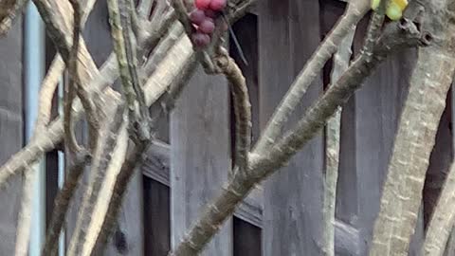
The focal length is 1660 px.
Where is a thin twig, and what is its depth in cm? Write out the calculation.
Pixel: (238, 109)
Edge pixels: (225, 50), (246, 170)
Size in the image = √((246 - 225)² + (170 - 50)²) = 122 px
Actual size ≈ 19.0 cm
Distance from the camera = focal length × actual size / size in the image = 1660 × 19.0 / 122 = 258.5 cm
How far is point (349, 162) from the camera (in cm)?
389.9
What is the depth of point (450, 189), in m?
2.780
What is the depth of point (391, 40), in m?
2.391
